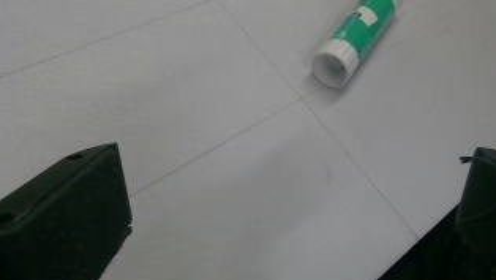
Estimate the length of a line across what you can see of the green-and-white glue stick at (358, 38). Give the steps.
Real span ≈ 2.2 cm
Endpoints: (341, 26), (370, 47)
Apparent span = √((370 − 341)² + (47 − 26)²) = 36 px
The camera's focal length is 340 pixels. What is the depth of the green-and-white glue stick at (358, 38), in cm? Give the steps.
Depth = focal length × real span ÷ apparent span = 340 × 2.2 ÷ 36 = 20.8 cm
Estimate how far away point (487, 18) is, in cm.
27.6
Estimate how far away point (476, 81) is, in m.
0.247
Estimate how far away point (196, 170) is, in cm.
17.9
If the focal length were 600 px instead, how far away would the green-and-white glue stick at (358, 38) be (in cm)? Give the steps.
Depth = focal length × real span ÷ apparent span = 600 × 2.2 ÷ 36 = 36.7 cm
